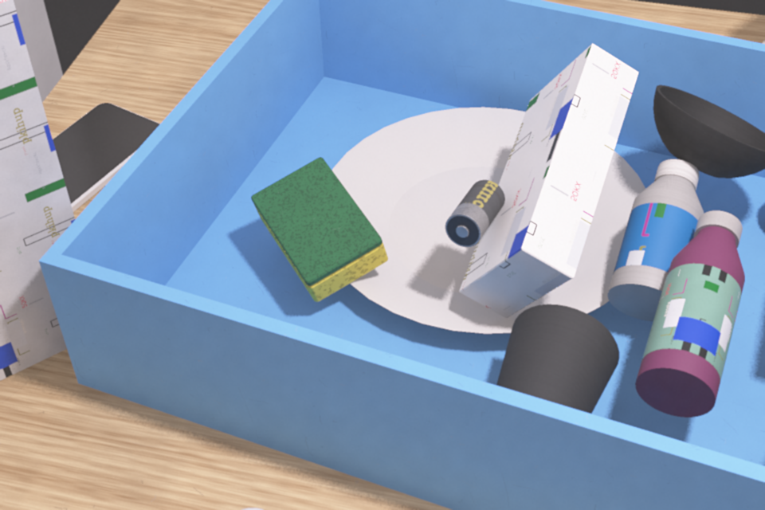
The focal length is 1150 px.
Guess how far the sponge seen at (x=319, y=229) is from the lens. I need it in millimeters. A rough figure will do. Number only. -> 823
Distance of the bottle seen at (x=694, y=321) from the lens? I need it in millimeters. A rough figure will do. Number only. -> 701
Can you tell if pixel (x=423, y=279) is more than 2000 mm away from the camera? True or false? -> False
Does the gap between the lens and the box seen at (x=551, y=184) exceed 2000 mm? True or false? -> False
Compute the norm of the vector from the box seen at (x=551, y=184) to the bottle seen at (x=694, y=321). I need it in millimeters. A rough figure will do. Number only. -> 129
Can you estimate how far pixel (x=76, y=256) is from pixel (x=394, y=216)? I need it in millimeters. A rough figure will do. Number only. -> 269
Please tell me the depth of pixel (x=643, y=220) as seen from the camera. I need it in millimeters. A rough figure will do. Number only. -> 796
